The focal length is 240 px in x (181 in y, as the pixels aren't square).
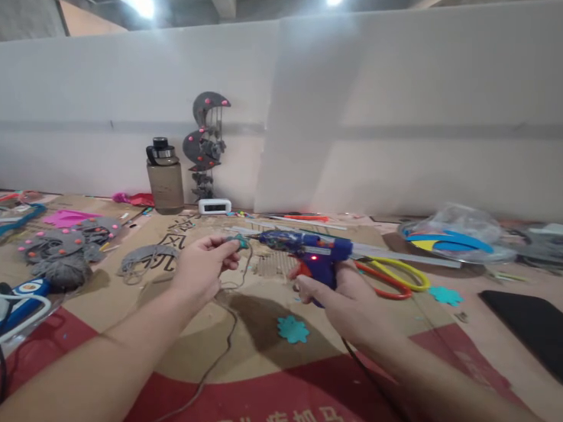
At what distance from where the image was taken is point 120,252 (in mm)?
409

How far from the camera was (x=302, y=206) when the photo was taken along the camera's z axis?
2.261 feet

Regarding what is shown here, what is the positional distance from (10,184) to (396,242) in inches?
44.48

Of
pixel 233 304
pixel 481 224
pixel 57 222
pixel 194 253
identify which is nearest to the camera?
pixel 194 253

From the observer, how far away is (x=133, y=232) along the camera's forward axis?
486 mm

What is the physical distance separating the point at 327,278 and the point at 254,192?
1.256 ft

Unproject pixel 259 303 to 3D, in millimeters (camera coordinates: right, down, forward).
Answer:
(-34, 186, 366)

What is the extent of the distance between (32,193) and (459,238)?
111.1 centimetres

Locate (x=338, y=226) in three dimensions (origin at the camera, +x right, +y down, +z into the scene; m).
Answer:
(0.124, 0.051, 0.645)

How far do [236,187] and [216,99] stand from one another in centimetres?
26.1

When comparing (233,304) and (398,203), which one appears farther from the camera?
(398,203)

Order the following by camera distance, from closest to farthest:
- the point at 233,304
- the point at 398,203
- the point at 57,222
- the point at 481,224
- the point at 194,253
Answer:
the point at 194,253 < the point at 233,304 < the point at 57,222 < the point at 481,224 < the point at 398,203

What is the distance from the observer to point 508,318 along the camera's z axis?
46.4 cm

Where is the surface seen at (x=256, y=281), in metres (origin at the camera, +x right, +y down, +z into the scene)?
(-0.042, 0.158, 0.409)

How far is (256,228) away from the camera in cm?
57.7

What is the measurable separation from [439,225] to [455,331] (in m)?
0.294

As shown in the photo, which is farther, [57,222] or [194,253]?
[57,222]

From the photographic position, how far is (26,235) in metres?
0.398

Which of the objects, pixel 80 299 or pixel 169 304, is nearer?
pixel 169 304

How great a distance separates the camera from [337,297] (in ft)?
0.883

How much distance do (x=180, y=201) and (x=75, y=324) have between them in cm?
41.9

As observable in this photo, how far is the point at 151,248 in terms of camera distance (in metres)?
0.427

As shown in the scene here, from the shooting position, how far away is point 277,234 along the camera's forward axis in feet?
1.005
